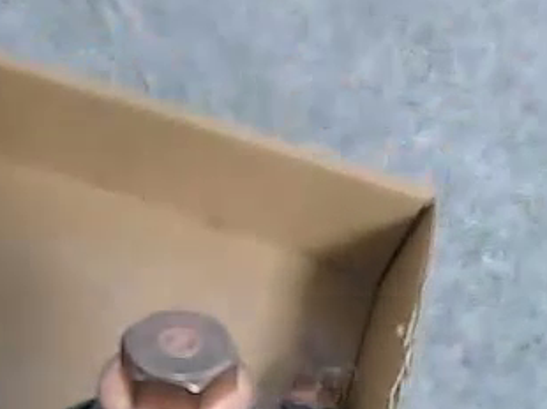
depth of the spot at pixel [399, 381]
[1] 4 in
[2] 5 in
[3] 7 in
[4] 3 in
3
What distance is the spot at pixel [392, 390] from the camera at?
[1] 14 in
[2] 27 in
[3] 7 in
3
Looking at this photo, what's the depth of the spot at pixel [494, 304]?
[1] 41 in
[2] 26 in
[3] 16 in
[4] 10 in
4
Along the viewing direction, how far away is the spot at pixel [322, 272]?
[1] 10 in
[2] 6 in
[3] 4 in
1
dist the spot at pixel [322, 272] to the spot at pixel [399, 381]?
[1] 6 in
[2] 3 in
2
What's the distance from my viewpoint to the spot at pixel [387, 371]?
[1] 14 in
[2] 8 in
2
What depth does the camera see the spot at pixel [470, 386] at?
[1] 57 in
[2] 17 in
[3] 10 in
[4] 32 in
3
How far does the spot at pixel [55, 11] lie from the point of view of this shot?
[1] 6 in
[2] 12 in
2
